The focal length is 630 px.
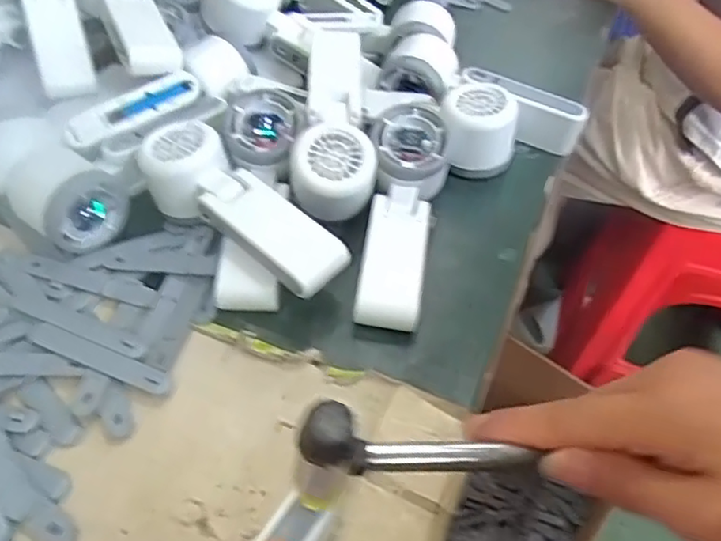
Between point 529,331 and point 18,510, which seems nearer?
point 18,510

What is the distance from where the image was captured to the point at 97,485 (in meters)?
0.333

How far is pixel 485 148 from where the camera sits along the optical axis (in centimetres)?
46.8

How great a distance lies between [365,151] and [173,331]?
17.3 cm

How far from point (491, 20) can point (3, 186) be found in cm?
48.7

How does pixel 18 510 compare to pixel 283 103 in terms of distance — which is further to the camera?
pixel 283 103

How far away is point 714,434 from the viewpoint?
0.784ft

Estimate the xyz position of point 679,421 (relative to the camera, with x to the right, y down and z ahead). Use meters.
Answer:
(0.124, 0.059, 0.245)

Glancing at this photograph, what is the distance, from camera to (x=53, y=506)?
0.322m

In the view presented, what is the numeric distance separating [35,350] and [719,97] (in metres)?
0.617

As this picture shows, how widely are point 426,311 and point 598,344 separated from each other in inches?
27.23

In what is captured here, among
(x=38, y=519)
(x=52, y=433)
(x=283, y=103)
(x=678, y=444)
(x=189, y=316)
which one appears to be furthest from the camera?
(x=283, y=103)

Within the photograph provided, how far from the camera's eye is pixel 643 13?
636 mm

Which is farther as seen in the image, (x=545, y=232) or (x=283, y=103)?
(x=545, y=232)

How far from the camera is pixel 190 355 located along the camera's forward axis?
386mm

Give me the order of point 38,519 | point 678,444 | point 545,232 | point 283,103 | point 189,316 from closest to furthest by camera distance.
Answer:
1. point 678,444
2. point 38,519
3. point 189,316
4. point 283,103
5. point 545,232

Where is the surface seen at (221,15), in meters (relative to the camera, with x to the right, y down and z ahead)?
(-0.113, -0.207, 0.510)

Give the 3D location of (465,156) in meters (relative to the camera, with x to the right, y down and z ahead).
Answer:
(0.080, -0.087, 0.477)

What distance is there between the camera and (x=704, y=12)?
610 millimetres

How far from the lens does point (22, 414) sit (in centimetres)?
34.8

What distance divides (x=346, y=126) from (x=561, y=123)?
17.8cm

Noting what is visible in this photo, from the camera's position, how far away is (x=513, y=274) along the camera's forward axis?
0.432 m

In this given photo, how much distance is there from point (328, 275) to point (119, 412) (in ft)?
0.470
